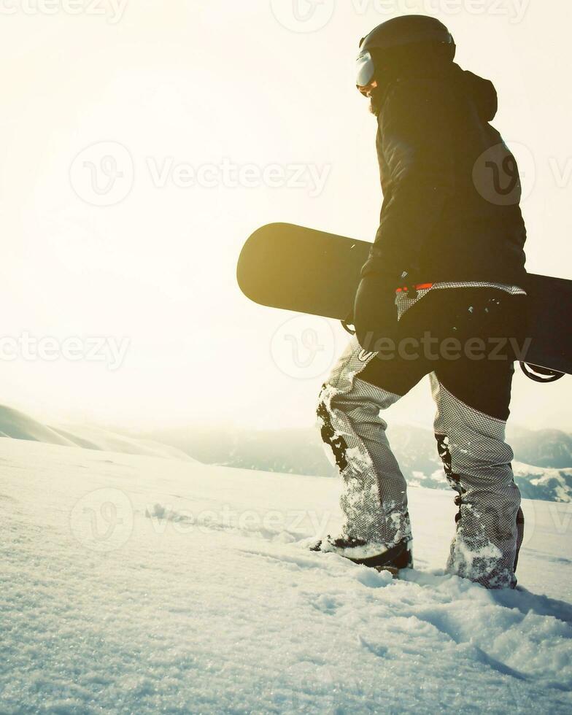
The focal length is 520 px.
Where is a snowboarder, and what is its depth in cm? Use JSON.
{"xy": [433, 308], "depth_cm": 162.6}
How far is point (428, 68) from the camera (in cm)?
176.2
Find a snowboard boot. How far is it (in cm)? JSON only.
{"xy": [369, 553], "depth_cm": 154.8}
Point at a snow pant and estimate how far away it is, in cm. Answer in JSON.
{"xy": [462, 425], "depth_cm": 158.3}
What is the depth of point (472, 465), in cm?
156.0
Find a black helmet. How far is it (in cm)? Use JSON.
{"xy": [400, 39], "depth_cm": 181.8}
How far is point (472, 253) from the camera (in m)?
1.625
